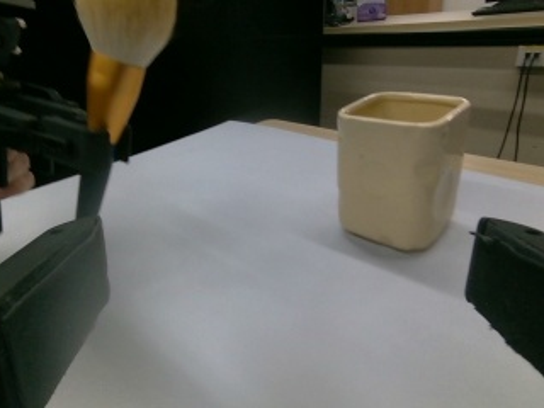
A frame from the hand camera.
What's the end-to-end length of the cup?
13.4 centimetres or so.
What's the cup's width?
Close to 9.5 centimetres.
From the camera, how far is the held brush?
It's 18.4 centimetres away.
